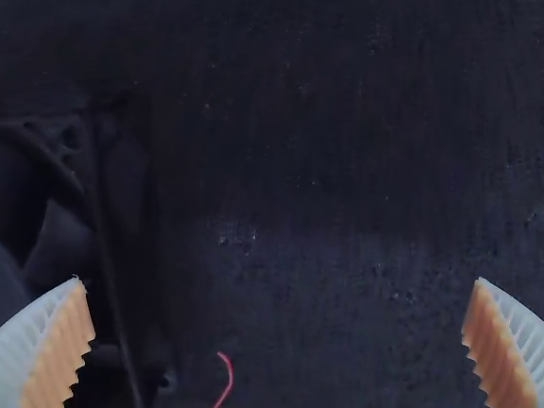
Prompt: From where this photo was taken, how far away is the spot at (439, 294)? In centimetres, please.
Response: 13cm

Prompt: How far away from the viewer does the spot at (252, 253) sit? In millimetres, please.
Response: 132mm

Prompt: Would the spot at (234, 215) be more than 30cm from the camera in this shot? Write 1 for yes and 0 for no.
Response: 0

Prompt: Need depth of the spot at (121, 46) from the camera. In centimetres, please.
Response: 12cm

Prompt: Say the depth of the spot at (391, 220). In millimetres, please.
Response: 125mm

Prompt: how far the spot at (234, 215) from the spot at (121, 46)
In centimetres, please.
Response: 5cm

